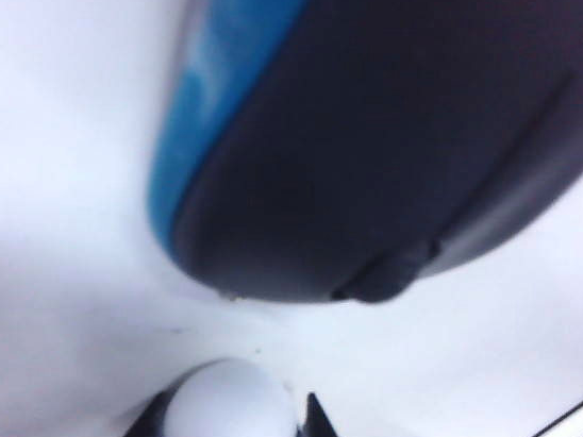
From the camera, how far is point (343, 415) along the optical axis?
5.32 inches

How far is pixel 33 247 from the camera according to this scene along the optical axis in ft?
0.246

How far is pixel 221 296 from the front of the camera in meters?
0.094

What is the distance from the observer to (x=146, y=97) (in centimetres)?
6.7

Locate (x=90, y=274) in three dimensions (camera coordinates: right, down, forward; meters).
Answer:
(-0.034, 0.009, 0.081)

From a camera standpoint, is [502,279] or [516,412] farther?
[516,412]

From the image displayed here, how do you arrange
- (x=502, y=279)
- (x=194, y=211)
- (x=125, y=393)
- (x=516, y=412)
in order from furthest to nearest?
(x=516, y=412) → (x=502, y=279) → (x=125, y=393) → (x=194, y=211)

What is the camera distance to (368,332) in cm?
11.7

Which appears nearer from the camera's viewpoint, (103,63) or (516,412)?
(103,63)

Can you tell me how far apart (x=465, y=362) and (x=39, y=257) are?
116mm

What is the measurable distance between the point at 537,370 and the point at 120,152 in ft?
0.492

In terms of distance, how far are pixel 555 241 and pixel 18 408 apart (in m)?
0.125

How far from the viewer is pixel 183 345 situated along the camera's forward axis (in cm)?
9.8

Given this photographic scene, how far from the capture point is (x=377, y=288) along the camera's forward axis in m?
0.070

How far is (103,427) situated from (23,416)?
1.7cm

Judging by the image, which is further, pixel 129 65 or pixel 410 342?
pixel 410 342

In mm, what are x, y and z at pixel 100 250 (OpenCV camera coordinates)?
(-31, 5, 79)

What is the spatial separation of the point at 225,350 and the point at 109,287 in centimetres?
3.1

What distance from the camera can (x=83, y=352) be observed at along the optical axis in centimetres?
9.1

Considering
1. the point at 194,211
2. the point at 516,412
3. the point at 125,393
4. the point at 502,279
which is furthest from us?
the point at 516,412

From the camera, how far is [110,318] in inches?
3.47

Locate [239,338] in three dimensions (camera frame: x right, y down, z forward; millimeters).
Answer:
(-11, 25, 103)
